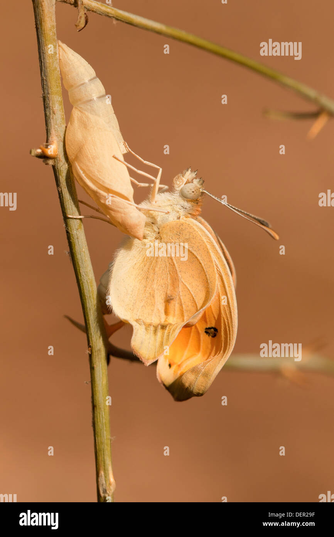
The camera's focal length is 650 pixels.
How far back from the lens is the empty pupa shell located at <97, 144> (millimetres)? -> 62 millimetres
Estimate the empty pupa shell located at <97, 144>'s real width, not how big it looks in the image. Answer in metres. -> 0.005 metres
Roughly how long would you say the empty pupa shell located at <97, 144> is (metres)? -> 0.019 metres
